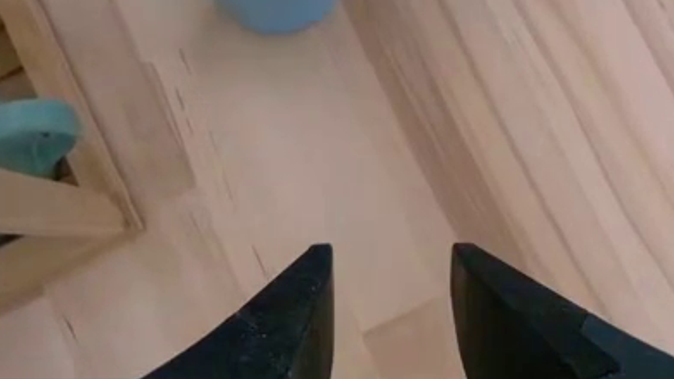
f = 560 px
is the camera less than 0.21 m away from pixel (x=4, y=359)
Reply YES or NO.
NO

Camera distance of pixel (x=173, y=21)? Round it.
about 0.30 m

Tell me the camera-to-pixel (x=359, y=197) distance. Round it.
about 0.29 m

